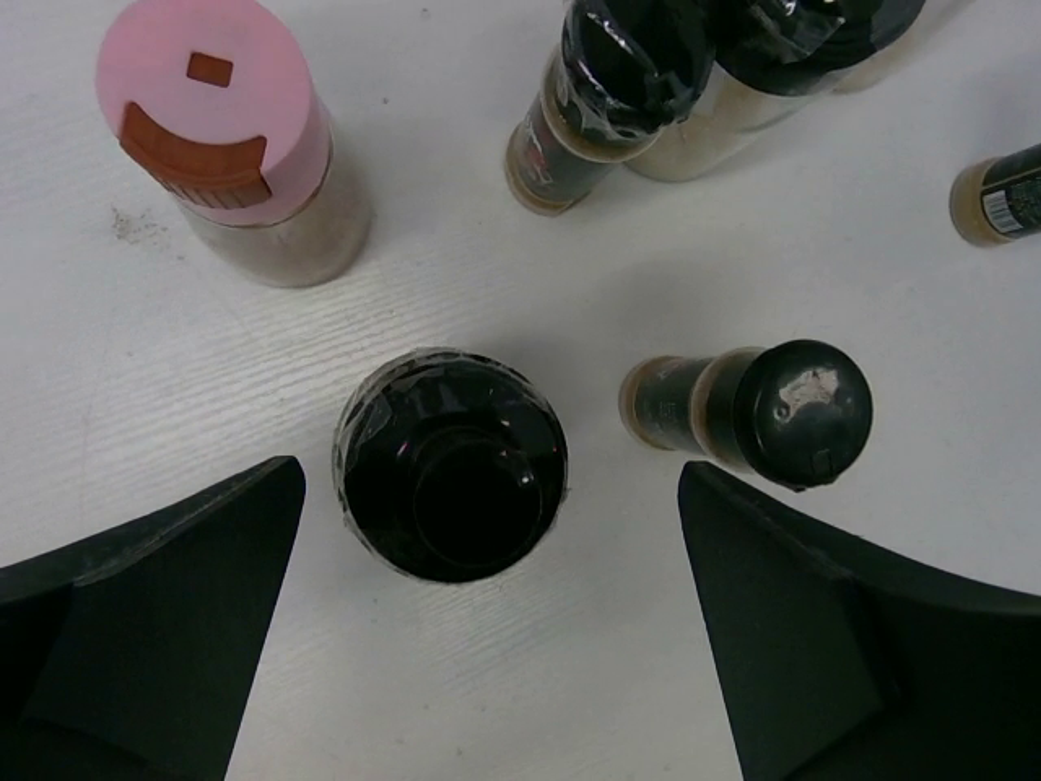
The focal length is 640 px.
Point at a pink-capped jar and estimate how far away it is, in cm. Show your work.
Pixel: (212, 104)
Edges: (156, 179), (317, 98)
Span in the image = sqrt((317 - 156)^2 + (179 - 98)^2) = 180 px
Physical span ≈ 4.0 cm
Depth = focal length * physical span / span in the image = 640 * 4.0 / 180 = 14.2 cm
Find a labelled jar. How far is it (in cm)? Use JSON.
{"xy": [783, 414], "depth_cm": 16.6}
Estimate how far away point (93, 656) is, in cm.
7.9
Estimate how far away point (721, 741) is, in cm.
28.1
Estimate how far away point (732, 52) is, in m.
0.173
